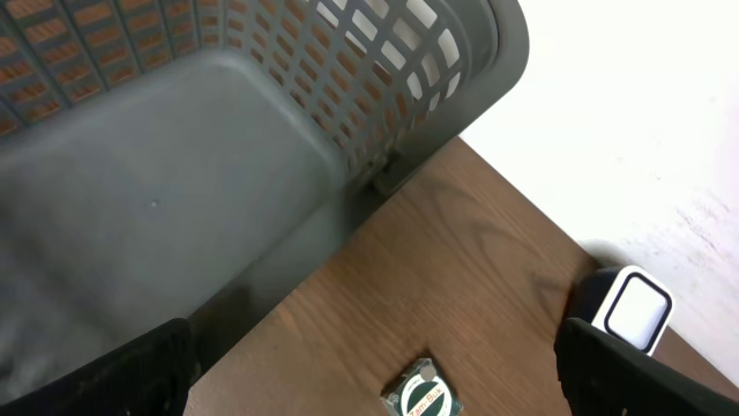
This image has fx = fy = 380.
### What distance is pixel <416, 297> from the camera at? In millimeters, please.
About 449 mm

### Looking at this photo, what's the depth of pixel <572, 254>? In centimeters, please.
About 55.2 cm

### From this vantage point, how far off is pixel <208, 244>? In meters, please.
About 0.353 m

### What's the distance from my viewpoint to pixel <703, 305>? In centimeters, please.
About 50.3 cm

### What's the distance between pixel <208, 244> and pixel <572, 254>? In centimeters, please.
About 49.4 cm

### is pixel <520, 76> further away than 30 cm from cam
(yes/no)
No

